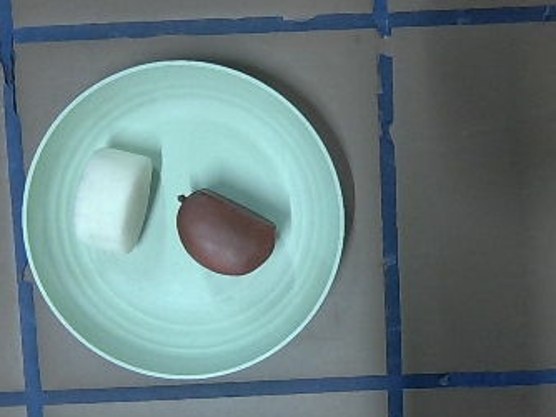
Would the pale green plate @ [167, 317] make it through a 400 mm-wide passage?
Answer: yep
